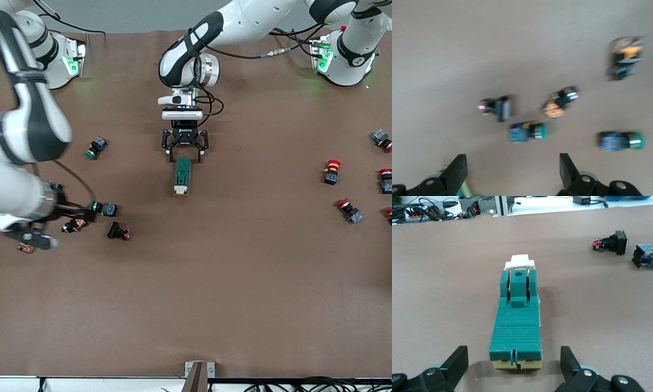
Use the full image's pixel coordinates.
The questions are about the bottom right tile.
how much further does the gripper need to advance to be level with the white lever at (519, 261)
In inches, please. Roughly 2.1 inches ahead of the tips.
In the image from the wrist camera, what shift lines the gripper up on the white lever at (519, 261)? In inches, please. About 0.2 inches right and 4.1 inches up.
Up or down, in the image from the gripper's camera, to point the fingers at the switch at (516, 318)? Needs to go up.
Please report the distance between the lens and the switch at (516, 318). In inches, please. Close to 6.1 inches.
